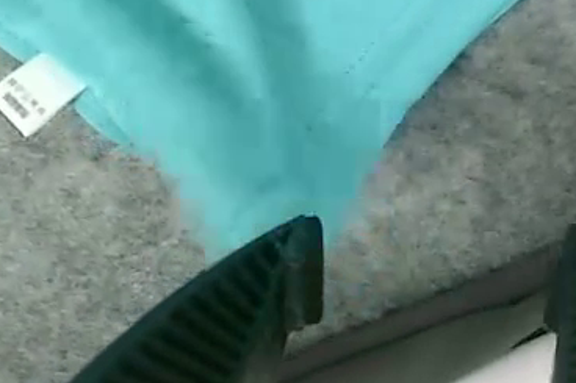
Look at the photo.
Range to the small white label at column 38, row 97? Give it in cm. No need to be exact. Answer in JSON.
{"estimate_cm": 18}
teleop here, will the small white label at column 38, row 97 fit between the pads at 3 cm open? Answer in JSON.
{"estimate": true}
